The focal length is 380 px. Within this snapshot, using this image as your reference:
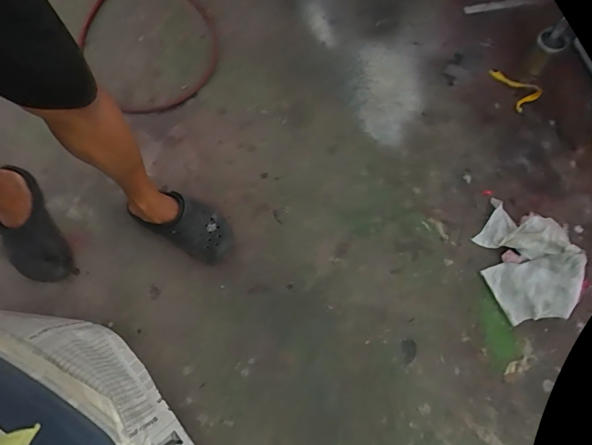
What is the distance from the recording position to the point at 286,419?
0.772 m

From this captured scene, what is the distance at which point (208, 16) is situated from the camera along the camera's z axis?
3.782 ft

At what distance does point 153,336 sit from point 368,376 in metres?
0.474

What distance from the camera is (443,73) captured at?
1063 mm

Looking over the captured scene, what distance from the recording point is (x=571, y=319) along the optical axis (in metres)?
0.841

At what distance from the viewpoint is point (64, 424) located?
0.552 metres

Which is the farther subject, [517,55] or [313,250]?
[517,55]

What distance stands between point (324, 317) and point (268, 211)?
28.0cm

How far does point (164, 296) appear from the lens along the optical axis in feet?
2.806

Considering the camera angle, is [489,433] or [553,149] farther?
[553,149]

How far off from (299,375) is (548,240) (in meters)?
0.610

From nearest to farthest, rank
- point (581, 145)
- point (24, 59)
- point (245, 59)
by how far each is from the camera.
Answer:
point (24, 59) → point (581, 145) → point (245, 59)

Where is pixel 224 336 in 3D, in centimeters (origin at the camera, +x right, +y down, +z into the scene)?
(-15.7, 24.9, 83.2)

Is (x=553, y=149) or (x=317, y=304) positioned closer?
(x=317, y=304)

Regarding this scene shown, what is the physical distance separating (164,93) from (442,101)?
0.765 m

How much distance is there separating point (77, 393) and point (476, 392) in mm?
761

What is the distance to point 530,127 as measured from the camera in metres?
0.989

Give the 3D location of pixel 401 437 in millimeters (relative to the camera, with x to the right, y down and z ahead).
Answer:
(213, 433, 767)

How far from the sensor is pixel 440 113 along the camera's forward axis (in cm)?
101.9

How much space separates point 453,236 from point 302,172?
395 millimetres

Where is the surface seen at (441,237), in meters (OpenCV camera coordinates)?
(0.339, 0.035, 0.886)

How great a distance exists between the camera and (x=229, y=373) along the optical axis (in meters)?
0.810

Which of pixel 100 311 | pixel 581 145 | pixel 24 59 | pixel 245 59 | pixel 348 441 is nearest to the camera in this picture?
pixel 24 59
